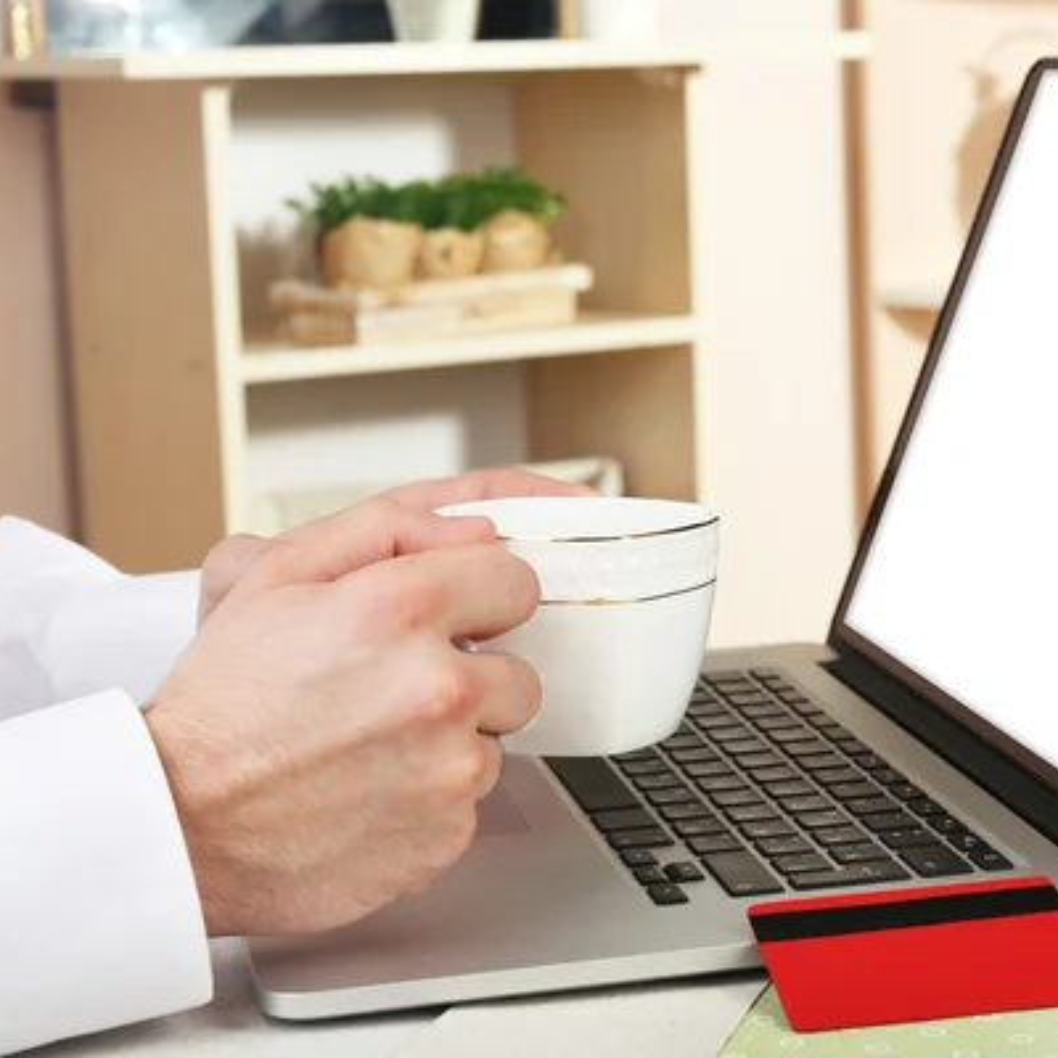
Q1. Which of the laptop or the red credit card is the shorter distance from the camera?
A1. The red credit card

